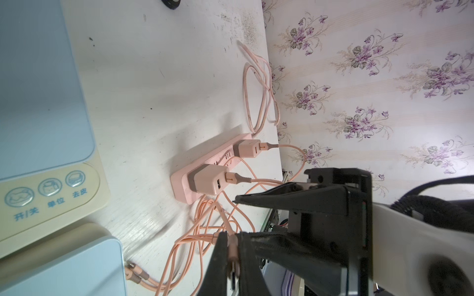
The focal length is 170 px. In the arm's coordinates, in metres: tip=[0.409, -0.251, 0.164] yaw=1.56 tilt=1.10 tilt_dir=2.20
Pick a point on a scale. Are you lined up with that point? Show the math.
Scale: pixel (53, 182)
Going straight down, the gripper lands at: (112, 204)
Error right in the picture ≈ -0.050 m
Error up in the picture ≈ 0.027 m
Picture right, in the arm's axes = (cos(yaw), sin(yaw)) = (cos(1.56), sin(1.56)) = (0.011, 1.000)
Picture up, in the arm's axes = (-sin(yaw), cos(yaw)) = (-1.000, 0.011)
Move = error right × picture right + error up × picture up = -0.050 × (0.011, 1.000) + 0.027 × (-1.000, 0.011) = (-0.028, -0.050) m
Goal = tip + move = (0.409, -0.251) + (-0.028, -0.050) = (0.381, -0.301) m
Length of the move = √((-0.028)² + (-0.050)²) = 0.057 m
Lined up (within 0.02 m)? 0.057 ≥ 0.02, so no
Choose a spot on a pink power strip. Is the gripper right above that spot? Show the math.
Pink power strip: pixel (218, 156)
Going straight down, the gripper lands at: (112, 204)
Error right in the picture ≈ 0.146 m
Error up in the picture ≈ 0.051 m
Picture right, in the arm's axes = (cos(yaw), sin(yaw)) = (cos(1.56), sin(1.56)) = (0.011, 1.000)
Picture up, in the arm's axes = (-sin(yaw), cos(yaw)) = (-1.000, 0.011)
Move = error right × picture right + error up × picture up = 0.146 × (0.011, 1.000) + 0.051 × (-1.000, 0.011) = (-0.049, 0.147) m
Goal = tip + move = (0.409, -0.251) + (-0.049, 0.147) = (0.360, -0.104) m
Length of the move = √((-0.049)² + 0.147²) = 0.155 m
Lined up (within 0.02 m)? 0.155 ≥ 0.02, so no
